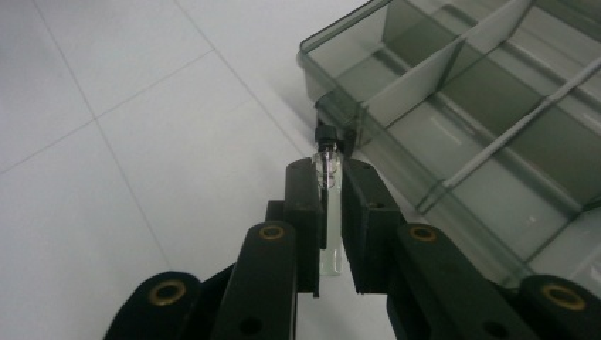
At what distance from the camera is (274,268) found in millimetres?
60

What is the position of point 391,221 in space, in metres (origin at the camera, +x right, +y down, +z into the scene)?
(0.023, 0.012, 0.075)

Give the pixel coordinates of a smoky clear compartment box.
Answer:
[459,106]

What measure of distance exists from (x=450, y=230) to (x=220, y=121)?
0.14m

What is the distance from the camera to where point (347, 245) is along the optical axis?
88 millimetres

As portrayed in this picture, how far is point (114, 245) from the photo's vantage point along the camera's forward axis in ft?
0.54

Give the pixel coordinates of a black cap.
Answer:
(326, 132)

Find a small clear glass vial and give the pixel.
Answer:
(328, 213)

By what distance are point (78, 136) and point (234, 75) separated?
0.11m

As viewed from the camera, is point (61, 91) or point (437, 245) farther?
point (61, 91)

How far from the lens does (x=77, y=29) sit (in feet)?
0.78

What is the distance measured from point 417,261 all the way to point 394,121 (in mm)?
130

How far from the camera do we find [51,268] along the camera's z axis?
0.16m

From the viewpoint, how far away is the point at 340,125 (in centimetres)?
15.1

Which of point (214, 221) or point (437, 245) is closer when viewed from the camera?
point (437, 245)

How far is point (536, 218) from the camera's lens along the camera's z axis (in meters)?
0.15

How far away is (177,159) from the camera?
0.601 ft

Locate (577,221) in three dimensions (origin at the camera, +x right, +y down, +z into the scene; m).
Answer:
(0.135, 0.025, 0.148)

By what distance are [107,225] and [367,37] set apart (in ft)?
0.61
